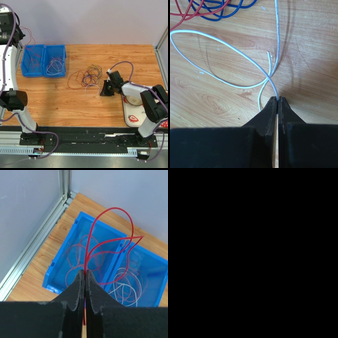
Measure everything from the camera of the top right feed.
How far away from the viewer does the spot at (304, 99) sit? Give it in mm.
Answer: ~134 millimeters
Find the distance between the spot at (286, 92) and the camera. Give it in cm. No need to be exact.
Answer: ~14 centimeters
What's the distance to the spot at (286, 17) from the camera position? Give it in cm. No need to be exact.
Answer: ~11 centimeters
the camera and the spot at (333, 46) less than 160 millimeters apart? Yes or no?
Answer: yes
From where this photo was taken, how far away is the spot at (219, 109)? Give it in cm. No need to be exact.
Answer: ~23 centimeters
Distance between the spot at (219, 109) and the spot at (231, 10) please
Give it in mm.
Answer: ~137 millimeters
